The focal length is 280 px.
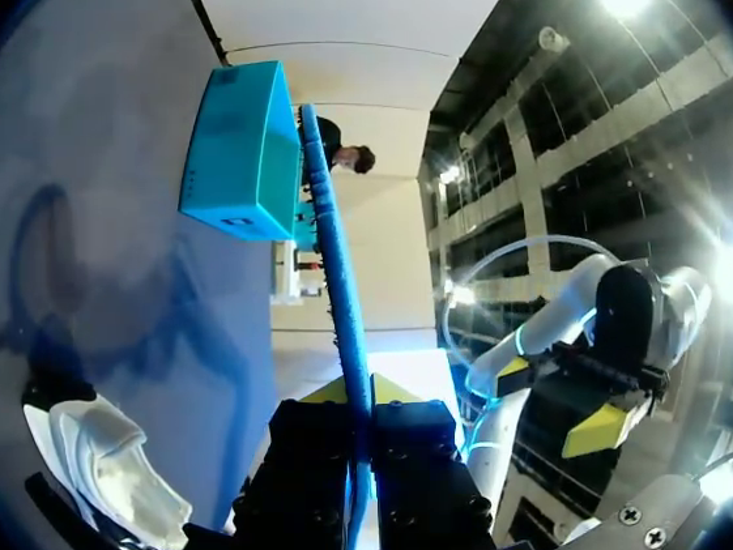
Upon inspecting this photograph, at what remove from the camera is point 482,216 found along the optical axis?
476.1 centimetres

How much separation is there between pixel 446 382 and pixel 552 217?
10.504 ft

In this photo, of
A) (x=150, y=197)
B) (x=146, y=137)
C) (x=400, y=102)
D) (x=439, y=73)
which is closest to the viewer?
(x=146, y=137)

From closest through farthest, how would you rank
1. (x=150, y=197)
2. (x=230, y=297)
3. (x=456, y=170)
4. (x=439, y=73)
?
1. (x=150, y=197)
2. (x=230, y=297)
3. (x=439, y=73)
4. (x=456, y=170)

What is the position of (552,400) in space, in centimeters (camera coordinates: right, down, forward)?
(278.3, 190.5, 315.5)

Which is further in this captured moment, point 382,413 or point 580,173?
point 580,173

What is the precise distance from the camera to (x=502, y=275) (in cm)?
440.7

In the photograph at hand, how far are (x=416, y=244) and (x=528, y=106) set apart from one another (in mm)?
3278

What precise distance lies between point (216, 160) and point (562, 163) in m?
4.156

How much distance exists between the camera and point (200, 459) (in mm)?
354

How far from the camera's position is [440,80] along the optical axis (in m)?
1.842

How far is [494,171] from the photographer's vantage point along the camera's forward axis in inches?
172.92

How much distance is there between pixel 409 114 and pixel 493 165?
2.869m

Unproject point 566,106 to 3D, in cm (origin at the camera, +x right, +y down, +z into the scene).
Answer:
(284.6, -236.0, 258.9)

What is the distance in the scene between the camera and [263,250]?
0.909 metres

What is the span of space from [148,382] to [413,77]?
8.102ft

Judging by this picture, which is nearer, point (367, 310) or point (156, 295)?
point (156, 295)

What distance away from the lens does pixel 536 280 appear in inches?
143.90

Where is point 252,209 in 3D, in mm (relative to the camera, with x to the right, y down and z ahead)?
(-174, -100, 391)

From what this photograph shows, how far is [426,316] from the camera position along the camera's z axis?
8.109 ft

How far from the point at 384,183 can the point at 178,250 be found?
2.655m

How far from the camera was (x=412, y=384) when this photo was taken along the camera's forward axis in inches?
70.25

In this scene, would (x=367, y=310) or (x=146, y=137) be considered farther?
(x=367, y=310)
